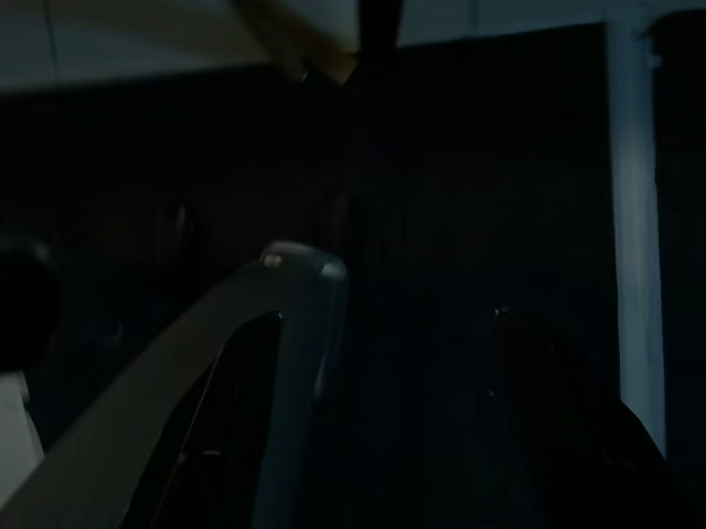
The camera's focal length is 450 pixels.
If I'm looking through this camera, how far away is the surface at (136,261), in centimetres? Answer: 63.0 cm
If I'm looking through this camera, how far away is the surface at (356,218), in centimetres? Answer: 61.4 cm
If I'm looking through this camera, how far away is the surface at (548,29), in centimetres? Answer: 58.6 cm
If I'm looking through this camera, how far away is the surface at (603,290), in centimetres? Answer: 61.5 cm
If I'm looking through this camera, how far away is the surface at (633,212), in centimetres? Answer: 60.4 cm
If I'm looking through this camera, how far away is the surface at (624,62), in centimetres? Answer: 58.6 cm
